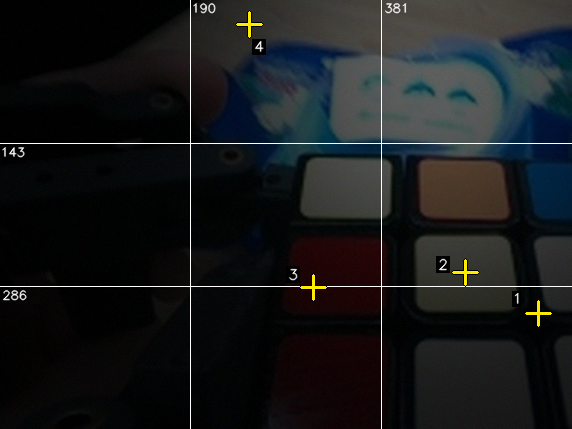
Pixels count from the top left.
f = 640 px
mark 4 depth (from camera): 46.0 cm
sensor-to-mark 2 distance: 8.7 cm
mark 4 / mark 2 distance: 40.1 cm
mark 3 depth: 9.0 cm
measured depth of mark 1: 8.0 cm
